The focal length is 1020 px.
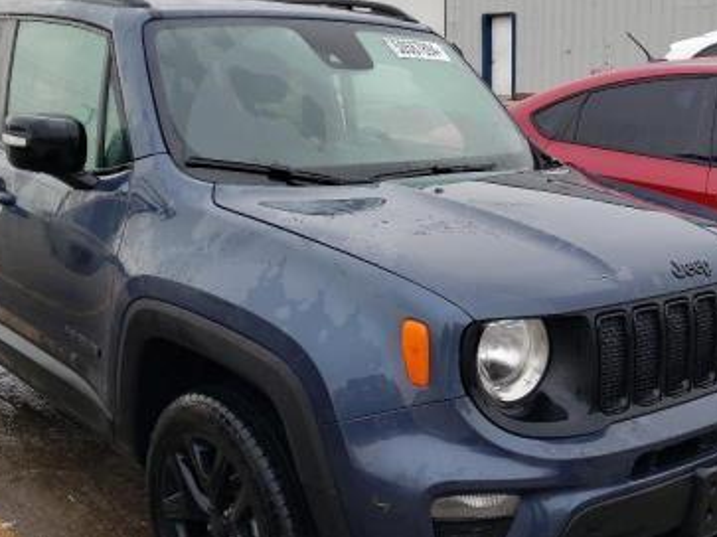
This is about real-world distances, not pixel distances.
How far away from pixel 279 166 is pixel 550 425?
1224mm

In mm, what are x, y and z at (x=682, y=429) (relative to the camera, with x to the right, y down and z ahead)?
(759, 377, 2358)

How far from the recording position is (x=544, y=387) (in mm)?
2302

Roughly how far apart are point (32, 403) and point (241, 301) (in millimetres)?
2806

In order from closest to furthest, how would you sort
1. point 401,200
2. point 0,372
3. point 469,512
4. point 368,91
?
point 469,512 < point 401,200 < point 368,91 < point 0,372

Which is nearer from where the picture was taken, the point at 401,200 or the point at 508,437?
the point at 508,437

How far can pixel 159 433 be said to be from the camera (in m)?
2.89

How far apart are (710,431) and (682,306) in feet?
1.02

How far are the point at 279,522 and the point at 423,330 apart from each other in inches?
24.9

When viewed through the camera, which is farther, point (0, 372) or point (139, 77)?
point (0, 372)

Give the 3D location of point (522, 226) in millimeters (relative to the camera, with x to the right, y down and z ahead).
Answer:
(429, -110, 2654)

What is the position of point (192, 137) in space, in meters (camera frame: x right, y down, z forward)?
(-0.49, -0.39, 3.07)

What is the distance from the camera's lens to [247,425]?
2.59 meters

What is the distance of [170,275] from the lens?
9.10ft

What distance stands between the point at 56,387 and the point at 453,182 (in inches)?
60.7

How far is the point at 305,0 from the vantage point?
13.0 feet

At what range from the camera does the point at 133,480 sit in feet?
13.3

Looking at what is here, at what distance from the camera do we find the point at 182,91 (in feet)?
10.4

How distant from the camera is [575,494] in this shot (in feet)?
7.14

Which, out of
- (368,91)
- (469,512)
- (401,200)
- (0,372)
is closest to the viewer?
(469,512)

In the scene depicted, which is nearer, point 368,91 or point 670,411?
point 670,411

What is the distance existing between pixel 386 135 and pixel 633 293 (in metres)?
1.25

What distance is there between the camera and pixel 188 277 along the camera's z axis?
107 inches
